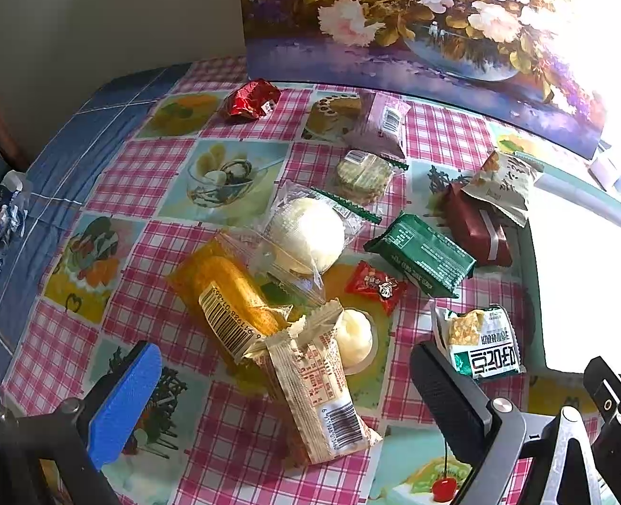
Between the spot at pixel (464,80) and the spot at pixel (90,298), the greater distance from the camera belongs to the spot at pixel (464,80).
The estimated depth of the spot at pixel (95,82) from the camera is 51 centimetres.
In this image, the depth of the spot at pixel (524,350) is roughly 18 centimetres.
